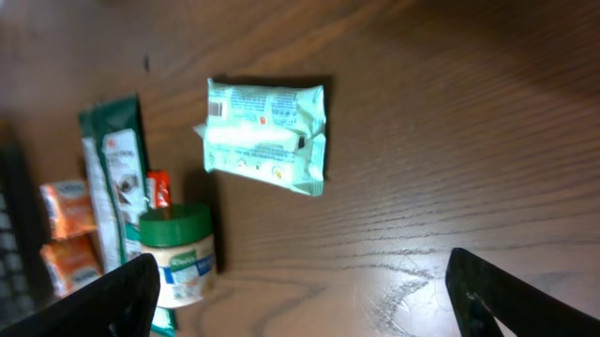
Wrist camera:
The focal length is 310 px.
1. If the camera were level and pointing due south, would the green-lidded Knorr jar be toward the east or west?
East
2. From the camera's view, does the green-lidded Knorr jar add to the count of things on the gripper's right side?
No
